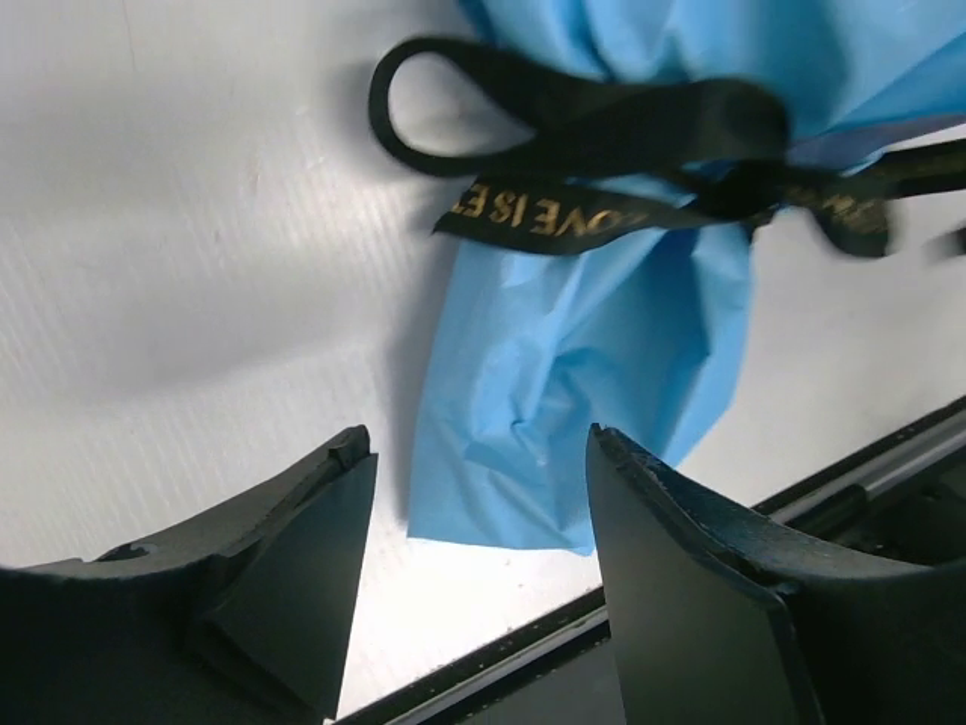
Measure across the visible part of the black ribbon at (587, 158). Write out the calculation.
Real span ~ 16.4 cm
Edge pixels: (373, 128), (886, 201)
Span in the image = sqrt((886 - 373)**2 + (201 - 128)**2) = 518 px
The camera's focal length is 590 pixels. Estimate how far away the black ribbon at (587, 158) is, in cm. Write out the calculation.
Depth = focal length * real span / span in the image = 590 * 16.4 / 518 = 18.7 cm
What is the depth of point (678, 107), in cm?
16.4
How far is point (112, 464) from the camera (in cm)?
19.7
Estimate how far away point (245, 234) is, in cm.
19.6
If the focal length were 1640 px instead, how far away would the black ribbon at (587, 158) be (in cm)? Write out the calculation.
Depth = focal length * real span / span in the image = 1640 * 16.4 / 518 = 51.9 cm
